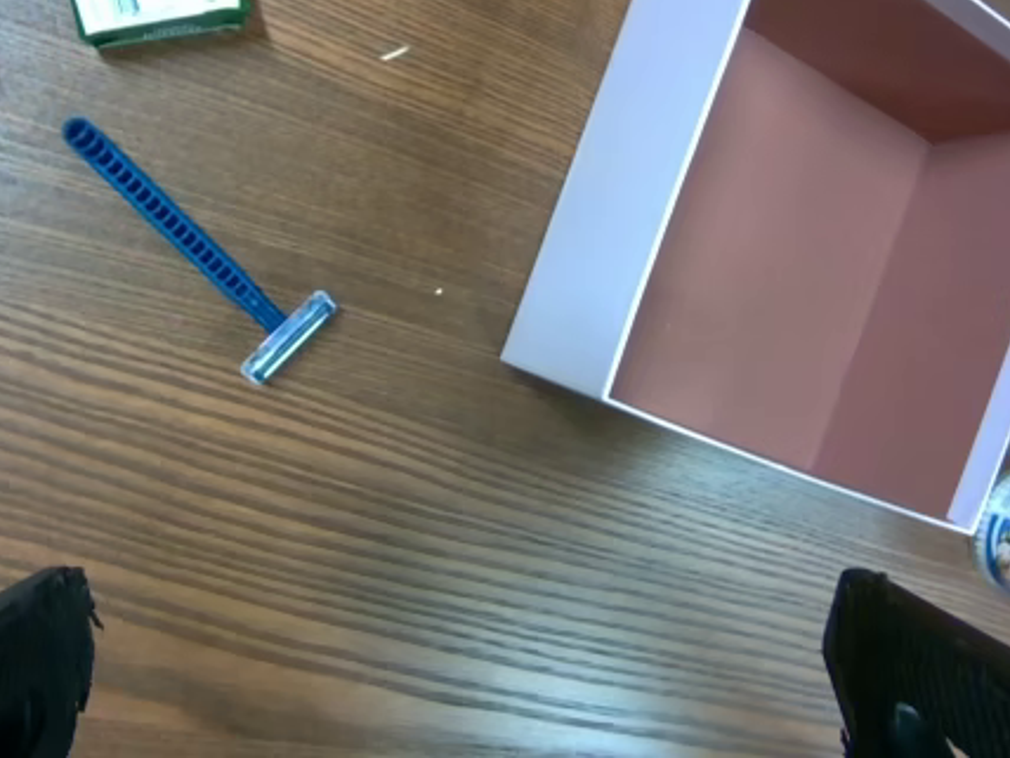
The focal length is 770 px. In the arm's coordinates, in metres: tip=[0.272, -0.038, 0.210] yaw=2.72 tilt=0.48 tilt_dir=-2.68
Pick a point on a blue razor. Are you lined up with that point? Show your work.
Blue razor: at (291, 329)
Where the gripper would land: (288, 368)
Error right in the image ≈ 0.000 m
Error up in the image ≈ 0.017 m
Image right, in the arm's axes = (cos(yaw), sin(yaw)) = (cos(2.72), sin(2.72)) = (-0.912, 0.409)
Image up, in the arm's axes = (-sin(yaw), cos(yaw)) = (-0.409, -0.912)
Move = error right × image right + error up × image up = 0.000 × (-0.912, 0.409) + 0.017 × (-0.409, -0.912) = (-0.007, -0.016) m
Target = tip + move = (0.272, -0.038) + (-0.007, -0.016) = (0.265, -0.054) m
Length of the move = √((-0.007)² + (-0.016)²) = 0.017 m
Lined up (within 0.02 m)? 0.017 < 0.02, so yes
